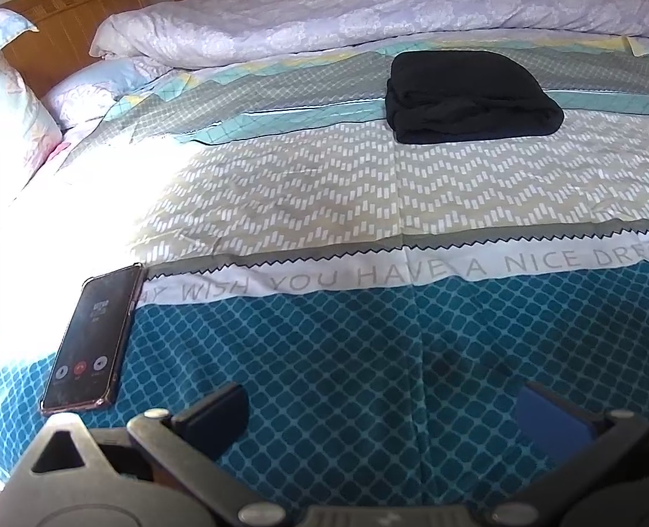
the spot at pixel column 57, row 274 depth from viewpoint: 17 inches
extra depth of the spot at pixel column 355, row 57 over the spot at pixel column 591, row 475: 28 inches
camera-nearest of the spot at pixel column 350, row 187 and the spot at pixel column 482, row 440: the spot at pixel column 482, row 440
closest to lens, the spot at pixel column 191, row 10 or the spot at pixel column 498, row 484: the spot at pixel column 498, row 484
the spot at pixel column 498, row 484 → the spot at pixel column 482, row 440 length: 1 inch
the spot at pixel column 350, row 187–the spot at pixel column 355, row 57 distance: 19 inches
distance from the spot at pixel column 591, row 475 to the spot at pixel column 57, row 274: 21 inches
